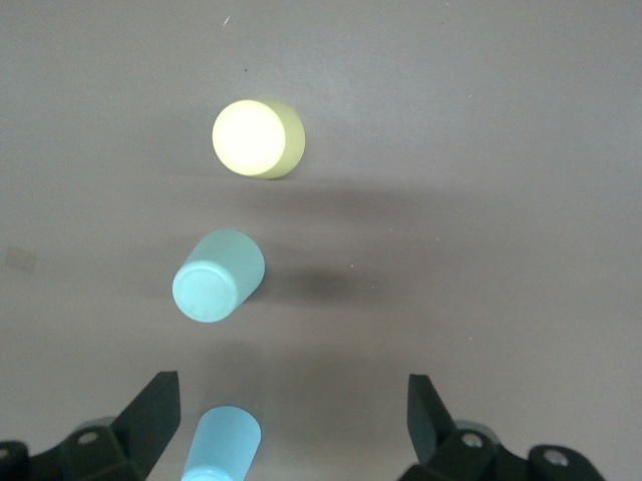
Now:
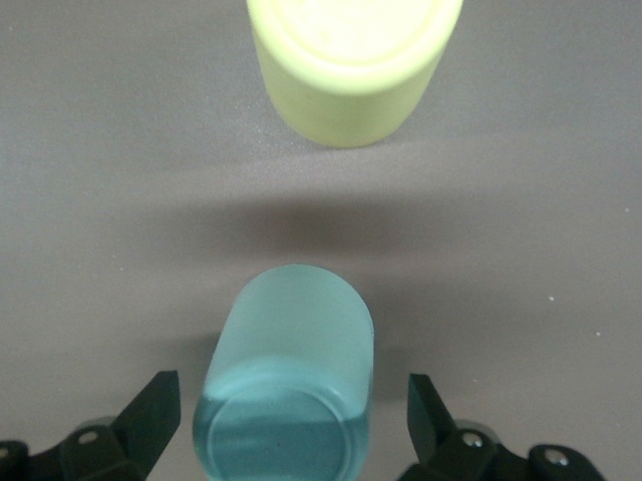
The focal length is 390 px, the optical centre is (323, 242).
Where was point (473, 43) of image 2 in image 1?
[326, 141]
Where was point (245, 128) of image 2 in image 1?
[215, 161]
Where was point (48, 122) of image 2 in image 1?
[121, 143]
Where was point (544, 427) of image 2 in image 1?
[343, 328]
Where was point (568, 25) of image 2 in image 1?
[369, 140]
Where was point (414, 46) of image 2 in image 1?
[263, 164]
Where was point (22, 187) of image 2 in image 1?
[103, 171]
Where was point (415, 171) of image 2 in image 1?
[292, 195]
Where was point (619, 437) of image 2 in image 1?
[378, 338]
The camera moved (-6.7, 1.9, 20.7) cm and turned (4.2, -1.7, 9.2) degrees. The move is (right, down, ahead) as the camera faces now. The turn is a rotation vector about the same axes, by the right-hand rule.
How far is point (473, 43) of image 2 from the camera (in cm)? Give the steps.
Match in image 1: (326, 141)
Lens distortion: small
Without the rotation = (326, 141) rotated by (-4.2, 1.7, -9.2) degrees = (324, 171)
Shift in x = 324 − 473 = -149 px
Pixels from centre = 324 − 323 = 1 px
Depth = (focal length × move right − pixels from centre × move ahead) ÷ shift = (390 × (-6.7) − 1 × 20.7) ÷ (-149) = (-2613 − 20.7) ÷ (-149) = -2633.7 ÷ (-149) = 17.7 cm
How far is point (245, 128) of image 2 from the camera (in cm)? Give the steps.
Match in image 1: (215, 161)
Lens distortion: small
Without the rotation = (215, 161) rotated by (-4.2, 1.7, -9.2) degrees = (219, 208)
Shift in y = 208 − 128 = 80 px
Pixels from centre = 208 − 242 = -34 px
Depth = (focal length × move down − pixels from centre × move ahead) ÷ shift = (390 × 1.9 − (-34) × 20.7) ÷ 80 = (741 − (-703.8)) ÷ 80 = 1444.8 ÷ 80 = 18.1 cm
